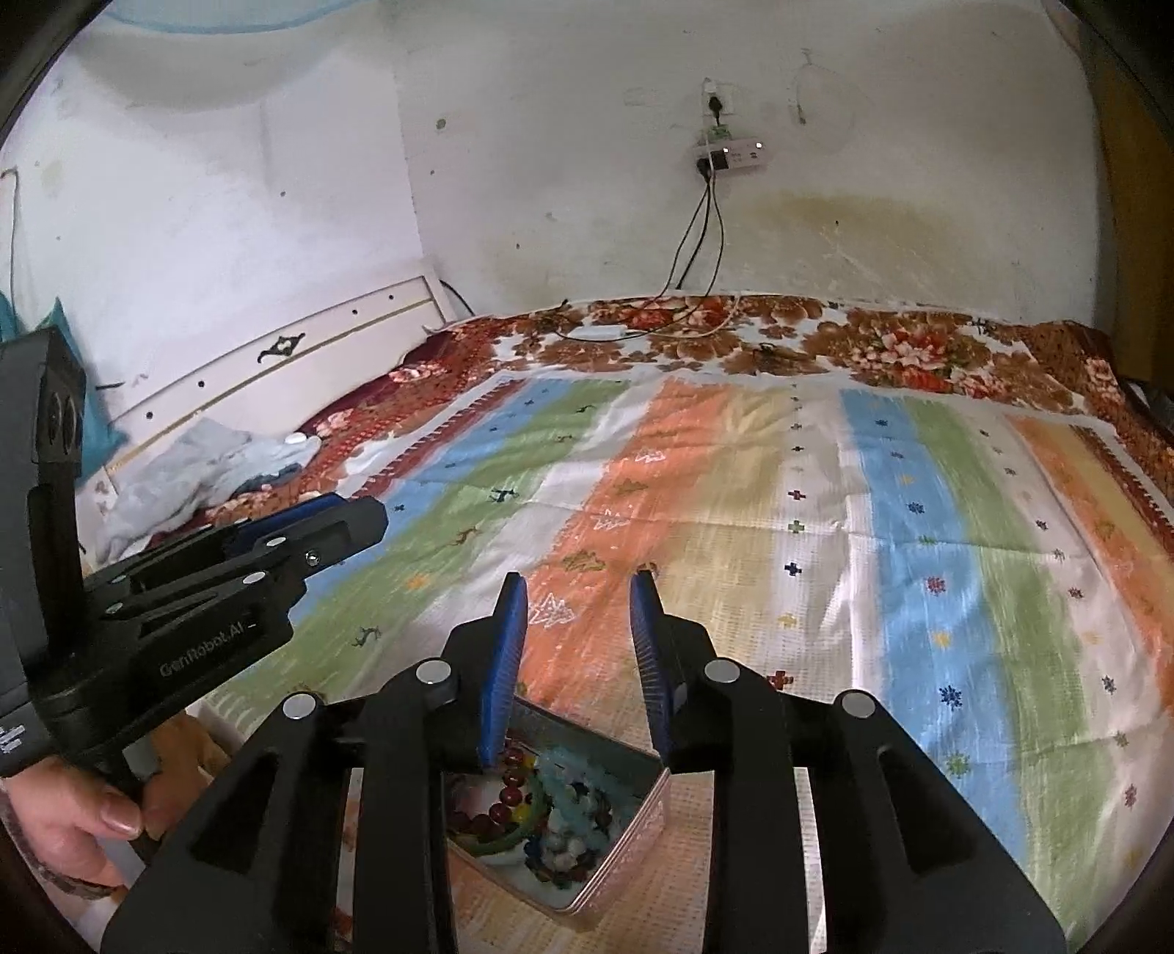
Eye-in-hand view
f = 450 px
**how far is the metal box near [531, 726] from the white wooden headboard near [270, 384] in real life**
The metal box near [531, 726] lies at a distance from the white wooden headboard near [270, 384] of about 1024 mm.

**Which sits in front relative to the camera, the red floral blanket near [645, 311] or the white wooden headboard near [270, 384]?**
The nearer to the camera, of the red floral blanket near [645, 311] and the white wooden headboard near [270, 384], is the white wooden headboard.

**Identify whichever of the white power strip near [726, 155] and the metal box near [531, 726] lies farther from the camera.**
Ranking the white power strip near [726, 155] and the metal box near [531, 726] by depth, the farther comes out as the white power strip.

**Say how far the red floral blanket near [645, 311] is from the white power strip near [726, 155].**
The straight-line distance between the red floral blanket near [645, 311] and the white power strip near [726, 155] is 468 mm.

